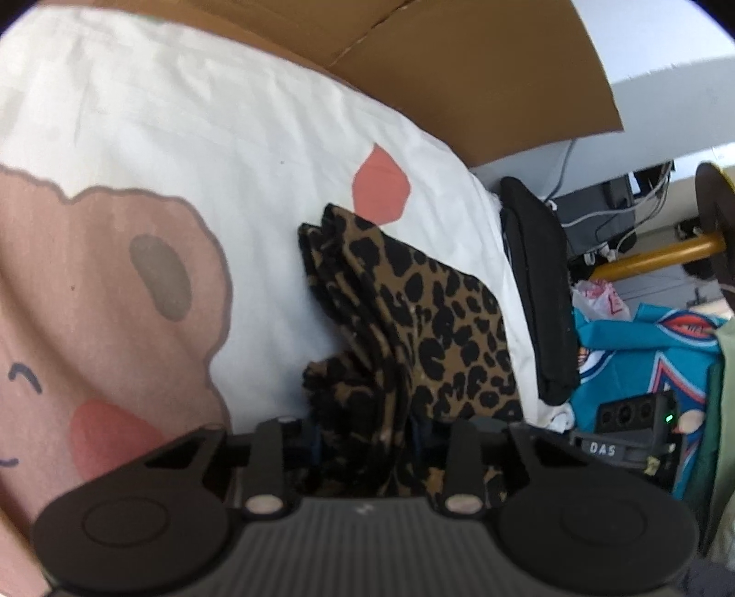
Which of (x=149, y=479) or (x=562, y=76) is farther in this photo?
(x=562, y=76)

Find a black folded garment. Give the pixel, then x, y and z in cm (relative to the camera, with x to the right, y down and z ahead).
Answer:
[538,299], at (21.9, -3.5, 38.9)

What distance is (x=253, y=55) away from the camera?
175 mm

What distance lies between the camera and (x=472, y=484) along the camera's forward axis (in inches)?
2.60

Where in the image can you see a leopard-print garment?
(427, 322)

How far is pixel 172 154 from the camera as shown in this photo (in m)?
0.127

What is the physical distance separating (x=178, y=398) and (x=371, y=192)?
18.5 centimetres

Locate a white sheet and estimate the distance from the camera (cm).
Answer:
[207,138], 14.3 cm

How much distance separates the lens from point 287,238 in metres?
0.169

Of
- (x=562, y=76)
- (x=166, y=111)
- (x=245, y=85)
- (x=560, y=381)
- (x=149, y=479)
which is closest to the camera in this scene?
(x=149, y=479)

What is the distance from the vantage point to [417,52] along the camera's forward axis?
0.233 meters

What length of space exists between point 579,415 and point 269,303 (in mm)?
601

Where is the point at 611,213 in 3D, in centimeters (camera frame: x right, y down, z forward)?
(68.3, -31.4, 72.1)

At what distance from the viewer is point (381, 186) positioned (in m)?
0.238

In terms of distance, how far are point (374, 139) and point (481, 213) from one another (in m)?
0.151

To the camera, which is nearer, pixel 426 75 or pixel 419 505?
pixel 419 505

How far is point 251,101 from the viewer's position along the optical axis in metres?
0.167

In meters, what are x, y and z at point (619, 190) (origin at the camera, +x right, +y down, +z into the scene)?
(0.684, -0.366, 0.667)

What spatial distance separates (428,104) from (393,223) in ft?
0.579

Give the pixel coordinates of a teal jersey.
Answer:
(643, 349)

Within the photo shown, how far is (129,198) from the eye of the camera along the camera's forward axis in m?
0.110
